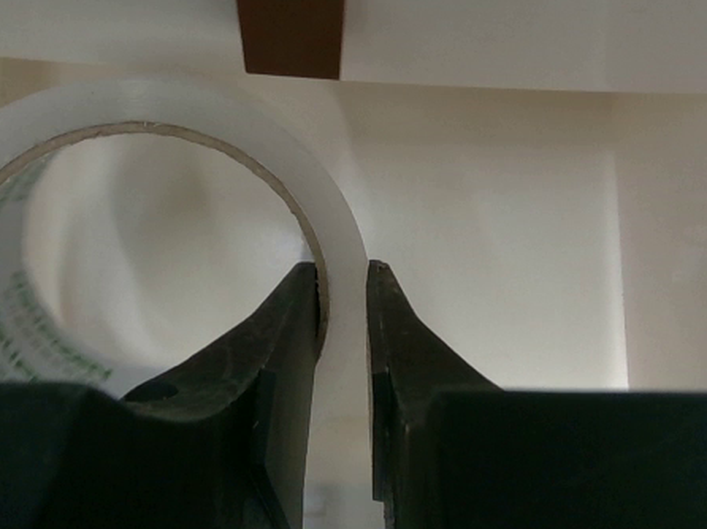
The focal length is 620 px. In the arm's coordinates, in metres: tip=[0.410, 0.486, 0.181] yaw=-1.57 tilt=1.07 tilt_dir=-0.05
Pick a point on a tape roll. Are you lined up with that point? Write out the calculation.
Tape roll: at (162, 106)
Spot straight below the gripper: (341, 276)
Error right in the image: about -0.036 m
Error up in the image: about 0.029 m
Image right, in the arm's axes = (cos(yaw), sin(yaw)) = (cos(-1.57), sin(-1.57)) = (0.001, -1.000)
Image up, in the arm's axes = (-sin(yaw), cos(yaw)) = (1.000, 0.001)
Move = error right * image right + error up * image up = -0.036 * (0.001, -1.000) + 0.029 * (1.000, 0.001) = (0.029, 0.036) m
New position = tip + move = (0.410, 0.486) + (0.029, 0.036) = (0.439, 0.522) m
Length of the move = sqrt(0.029^2 + 0.036^2) = 0.046 m
Lined up (within 0.02 m)? 0.046 >= 0.02, so no
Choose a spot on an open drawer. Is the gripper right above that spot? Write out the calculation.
Open drawer: at (527, 233)
Spot straight below the gripper: (341, 276)
Error right in the image: about 0.072 m
Error up in the image: about 0.022 m
Image right, in the arm's axes = (cos(yaw), sin(yaw)) = (cos(-1.57), sin(-1.57)) = (0.001, -1.000)
Image up, in the arm's axes = (-sin(yaw), cos(yaw)) = (1.000, 0.001)
Move = error right * image right + error up * image up = 0.072 * (0.001, -1.000) + 0.022 * (1.000, 0.001) = (0.022, -0.072) m
New position = tip + move = (0.410, 0.486) + (0.022, -0.072) = (0.432, 0.414) m
Length of the move = sqrt(0.022^2 + (-0.072)^2) = 0.075 m
Lined up (within 0.02 m)? 0.075 >= 0.02, so no
